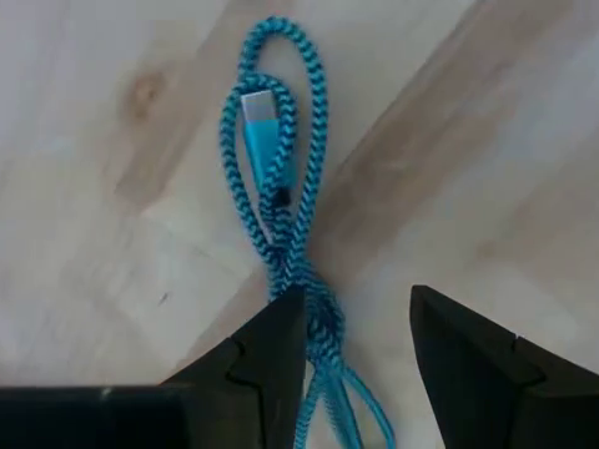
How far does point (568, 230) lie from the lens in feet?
0.38

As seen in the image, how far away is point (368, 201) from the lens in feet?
0.39

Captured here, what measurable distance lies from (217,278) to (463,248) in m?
0.08

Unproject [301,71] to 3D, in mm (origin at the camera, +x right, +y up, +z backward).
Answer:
(1, 40, -107)

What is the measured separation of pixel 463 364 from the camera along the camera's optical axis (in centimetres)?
7.3

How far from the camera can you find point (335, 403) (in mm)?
139

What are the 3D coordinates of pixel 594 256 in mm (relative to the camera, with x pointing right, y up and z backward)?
(89, -10, -116)

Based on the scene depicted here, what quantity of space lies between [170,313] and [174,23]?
92mm

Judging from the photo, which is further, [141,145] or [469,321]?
[141,145]

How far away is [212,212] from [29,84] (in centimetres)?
6.4

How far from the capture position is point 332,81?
10.6 centimetres

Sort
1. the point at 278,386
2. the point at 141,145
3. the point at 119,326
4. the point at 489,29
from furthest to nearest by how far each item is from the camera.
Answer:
the point at 119,326 > the point at 141,145 > the point at 489,29 > the point at 278,386

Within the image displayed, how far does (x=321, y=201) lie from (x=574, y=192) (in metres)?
0.07

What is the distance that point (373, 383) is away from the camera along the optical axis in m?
0.14

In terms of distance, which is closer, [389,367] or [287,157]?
[287,157]

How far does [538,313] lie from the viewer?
0.13 meters

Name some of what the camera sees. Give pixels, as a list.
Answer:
- blue USB cable (278,187)

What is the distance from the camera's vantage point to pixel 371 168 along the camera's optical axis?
11.4cm
